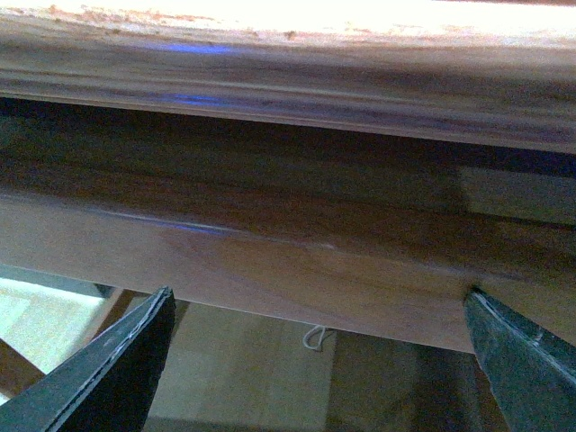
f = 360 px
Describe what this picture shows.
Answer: It is a close view of the horizontal wooden edges of what looks like a piece of furniture, with two dark gripper fingers at the bottom corners and a small pale loop of cord below the wood.
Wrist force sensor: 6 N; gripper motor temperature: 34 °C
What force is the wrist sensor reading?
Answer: 6 N
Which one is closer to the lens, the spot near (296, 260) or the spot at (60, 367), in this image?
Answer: spot at (60, 367)
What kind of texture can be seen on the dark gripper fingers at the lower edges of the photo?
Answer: They have a fine ribbed texture of closely spaced lines.
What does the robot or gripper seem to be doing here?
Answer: The gripper seems to be positioned close to a piece of wooden furniture, perhaps to reach for part of it, but the exact task isn't clear.
